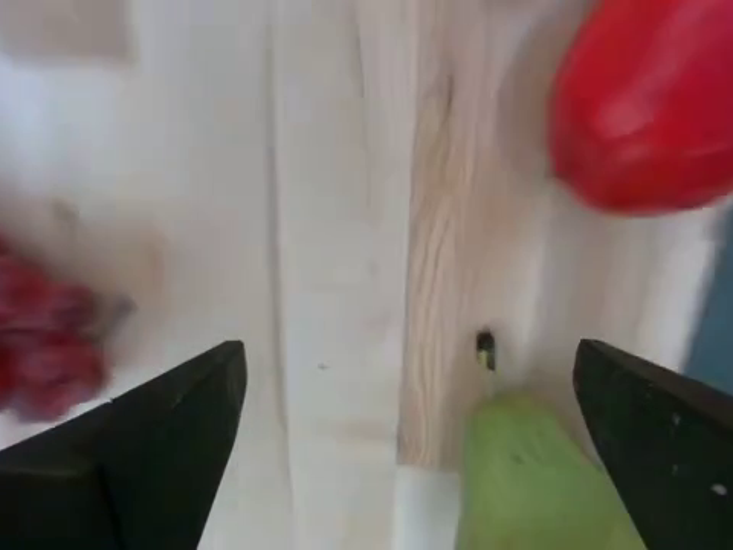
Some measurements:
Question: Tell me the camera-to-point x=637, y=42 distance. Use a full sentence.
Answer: The depth of point x=637, y=42 is 10.0 cm.

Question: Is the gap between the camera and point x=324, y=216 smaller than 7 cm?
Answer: No.

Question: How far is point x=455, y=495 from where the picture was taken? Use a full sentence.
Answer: From the viewpoint of this photo, point x=455, y=495 is 21.5 cm away.

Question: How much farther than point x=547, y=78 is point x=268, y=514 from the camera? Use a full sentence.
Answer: In this image, point x=268, y=514 is behind point x=547, y=78 by roughly 7.5 cm.

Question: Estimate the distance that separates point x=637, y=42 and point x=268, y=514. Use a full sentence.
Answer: The straight-line distance between point x=637, y=42 and point x=268, y=514 is 22.8 cm.

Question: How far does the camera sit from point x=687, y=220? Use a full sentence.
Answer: From the lens, point x=687, y=220 is about 16.5 cm away.

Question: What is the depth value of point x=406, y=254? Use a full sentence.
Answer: Point x=406, y=254 is at a depth of 17.7 cm.

